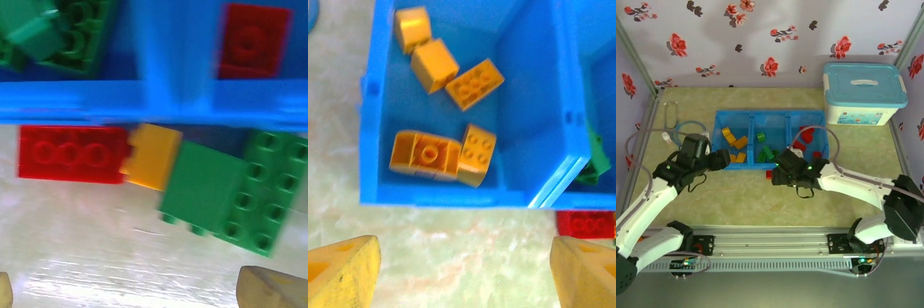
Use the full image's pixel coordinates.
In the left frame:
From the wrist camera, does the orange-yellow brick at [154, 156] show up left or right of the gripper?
right
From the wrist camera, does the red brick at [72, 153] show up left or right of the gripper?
left
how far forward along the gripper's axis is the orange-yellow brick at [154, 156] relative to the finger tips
2.5 inches
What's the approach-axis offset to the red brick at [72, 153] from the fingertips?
3.3 inches
